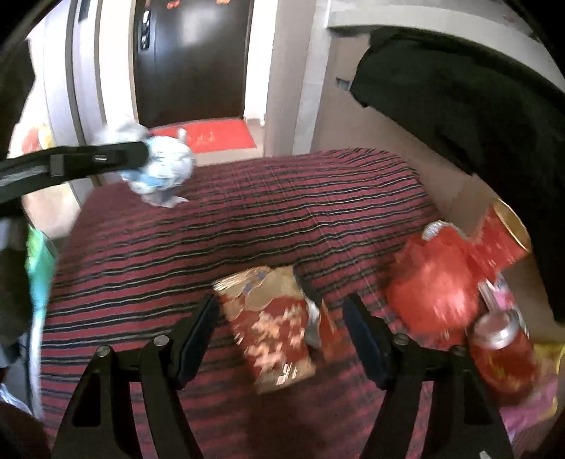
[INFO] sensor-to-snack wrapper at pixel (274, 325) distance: 5.6 inches
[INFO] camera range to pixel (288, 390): 4.5 inches
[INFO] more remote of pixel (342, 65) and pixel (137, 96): pixel (137, 96)
